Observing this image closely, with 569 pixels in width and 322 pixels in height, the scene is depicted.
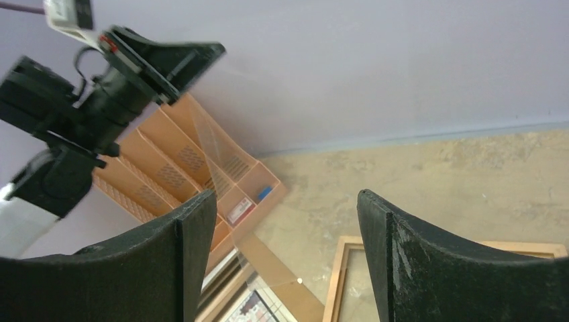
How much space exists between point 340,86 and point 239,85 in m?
0.262

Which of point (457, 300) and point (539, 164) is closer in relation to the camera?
point (457, 300)

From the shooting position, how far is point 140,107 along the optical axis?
1.154 feet

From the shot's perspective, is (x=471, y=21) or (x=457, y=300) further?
(x=471, y=21)

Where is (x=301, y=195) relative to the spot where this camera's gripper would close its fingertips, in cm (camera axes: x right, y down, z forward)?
(3.0, 5.8, 57.1)

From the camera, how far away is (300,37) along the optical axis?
588 millimetres

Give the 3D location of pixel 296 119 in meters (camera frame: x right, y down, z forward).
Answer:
(0.017, -0.122, 0.775)

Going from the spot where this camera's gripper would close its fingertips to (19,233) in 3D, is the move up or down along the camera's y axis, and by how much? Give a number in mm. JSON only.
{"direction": "down", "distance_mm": 59}

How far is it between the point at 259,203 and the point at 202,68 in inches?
16.68

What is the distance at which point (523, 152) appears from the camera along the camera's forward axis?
524 mm

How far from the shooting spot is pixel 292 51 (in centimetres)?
61.8

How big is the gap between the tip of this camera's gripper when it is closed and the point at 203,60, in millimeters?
267

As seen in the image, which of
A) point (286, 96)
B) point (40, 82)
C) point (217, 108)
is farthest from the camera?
point (217, 108)

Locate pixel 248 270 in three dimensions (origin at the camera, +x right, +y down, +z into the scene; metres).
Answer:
(-0.092, 0.233, 0.650)

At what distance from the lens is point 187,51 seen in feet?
1.122

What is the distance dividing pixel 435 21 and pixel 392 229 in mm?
510

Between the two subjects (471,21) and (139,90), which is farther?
(471,21)

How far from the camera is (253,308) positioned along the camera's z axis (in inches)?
22.93

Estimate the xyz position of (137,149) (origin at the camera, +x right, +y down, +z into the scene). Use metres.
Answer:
(-0.416, -0.045, 0.793)

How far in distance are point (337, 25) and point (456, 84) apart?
25.4cm

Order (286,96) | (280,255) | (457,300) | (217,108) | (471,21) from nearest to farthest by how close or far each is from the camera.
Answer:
(457,300)
(471,21)
(280,255)
(286,96)
(217,108)

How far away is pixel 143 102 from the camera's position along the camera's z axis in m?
0.347

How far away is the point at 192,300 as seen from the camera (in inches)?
4.42

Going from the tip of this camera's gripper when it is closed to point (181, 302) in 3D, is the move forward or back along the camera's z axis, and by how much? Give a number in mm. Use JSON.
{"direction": "back", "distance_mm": 49}

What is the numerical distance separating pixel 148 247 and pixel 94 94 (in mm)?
331

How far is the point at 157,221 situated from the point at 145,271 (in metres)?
0.029

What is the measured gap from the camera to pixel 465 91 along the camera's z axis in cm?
56.0
